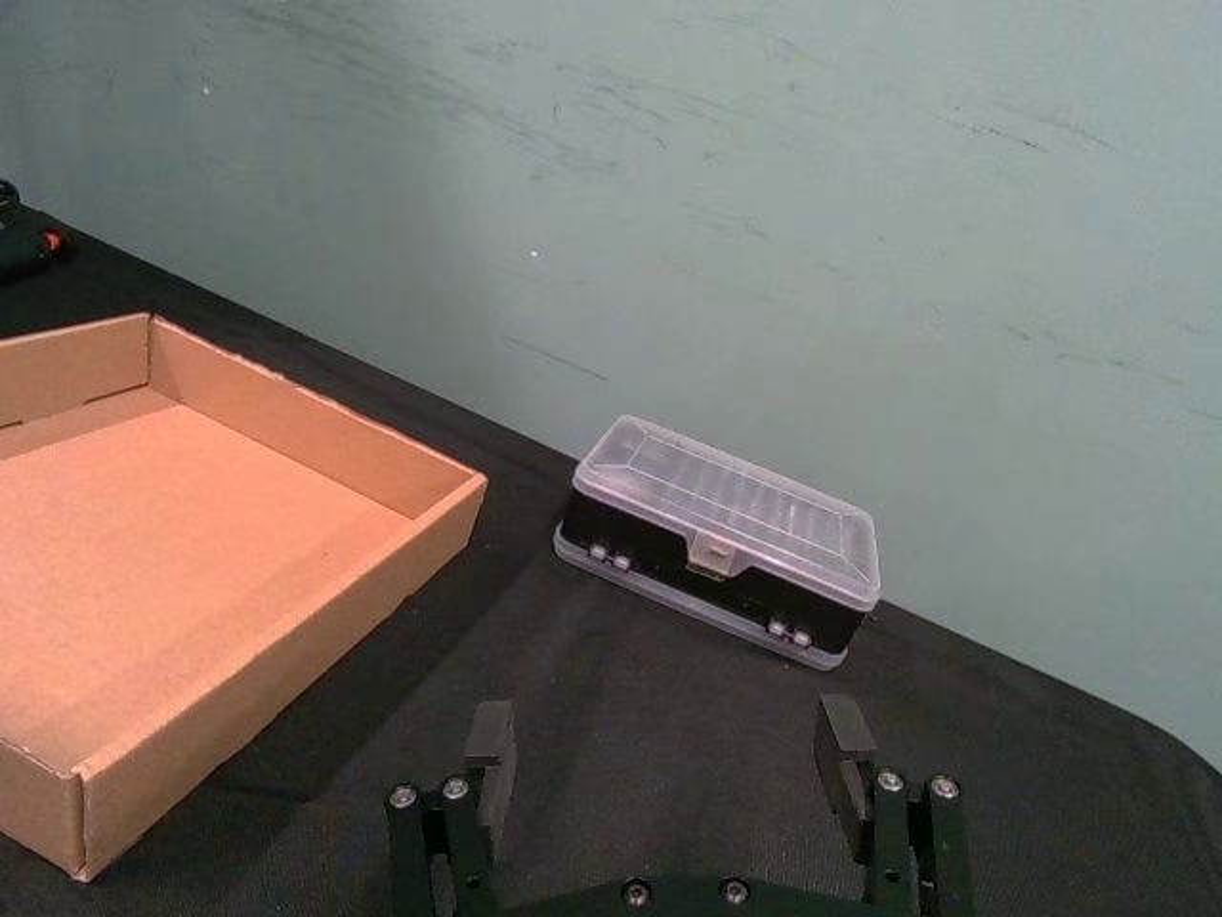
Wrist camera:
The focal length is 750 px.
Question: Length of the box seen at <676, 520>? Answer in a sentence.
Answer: Measured along its longest side, the box seen at <676, 520> is about 0.150 meters.

